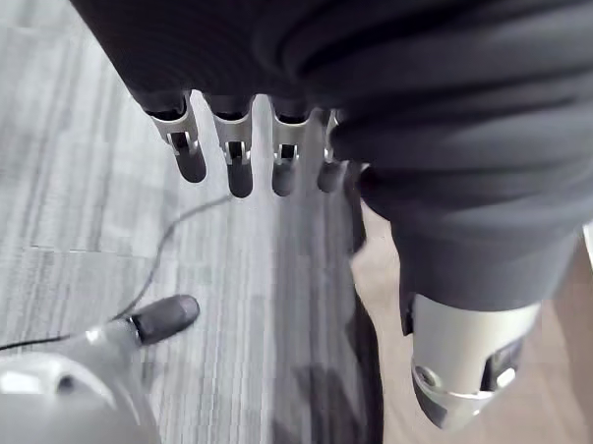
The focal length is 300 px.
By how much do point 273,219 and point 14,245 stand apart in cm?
48.7

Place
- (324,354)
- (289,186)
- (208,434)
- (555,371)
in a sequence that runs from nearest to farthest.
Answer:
(289,186) < (555,371) < (208,434) < (324,354)

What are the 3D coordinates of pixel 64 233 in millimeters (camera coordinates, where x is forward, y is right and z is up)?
(568, -440, -22)

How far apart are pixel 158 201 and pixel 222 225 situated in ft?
0.459

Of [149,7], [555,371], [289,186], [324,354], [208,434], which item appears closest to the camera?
[149,7]

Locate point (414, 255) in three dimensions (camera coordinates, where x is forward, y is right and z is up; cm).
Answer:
(6.6, 2.6, -0.8)

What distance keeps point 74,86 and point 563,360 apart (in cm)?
90.2

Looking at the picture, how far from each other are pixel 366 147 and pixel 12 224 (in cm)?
72.4

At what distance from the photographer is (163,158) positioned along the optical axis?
0.662m

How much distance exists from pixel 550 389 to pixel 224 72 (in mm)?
345

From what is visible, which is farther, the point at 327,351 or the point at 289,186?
the point at 327,351

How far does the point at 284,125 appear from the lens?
15.2 centimetres

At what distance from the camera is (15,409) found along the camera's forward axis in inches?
8.87

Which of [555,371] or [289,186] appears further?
[555,371]

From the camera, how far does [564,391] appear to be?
0.240 metres

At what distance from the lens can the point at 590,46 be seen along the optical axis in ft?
0.132

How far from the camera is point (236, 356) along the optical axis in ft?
1.962

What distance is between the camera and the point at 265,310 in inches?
25.09

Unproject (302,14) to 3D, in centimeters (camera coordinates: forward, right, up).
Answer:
(5.4, 0.1, 3.7)

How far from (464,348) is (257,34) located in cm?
8.2

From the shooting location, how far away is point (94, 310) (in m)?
0.548

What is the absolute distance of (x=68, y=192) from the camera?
1.934ft

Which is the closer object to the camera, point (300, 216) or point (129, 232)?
point (129, 232)
